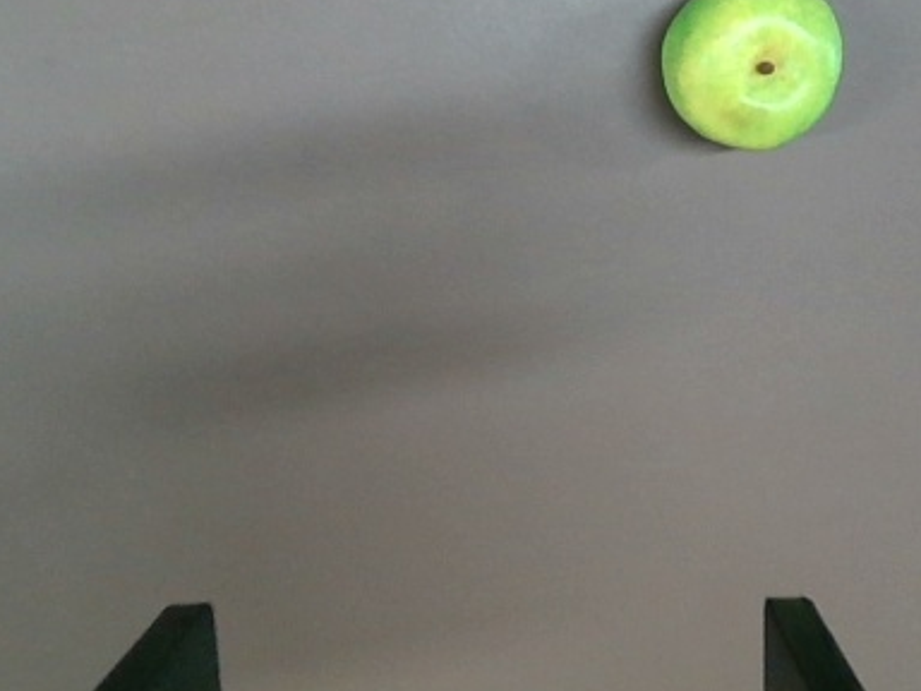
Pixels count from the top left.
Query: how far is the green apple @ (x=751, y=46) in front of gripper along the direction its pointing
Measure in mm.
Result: About 264 mm.
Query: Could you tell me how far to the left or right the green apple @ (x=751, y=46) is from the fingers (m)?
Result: 0.102 m to the right.
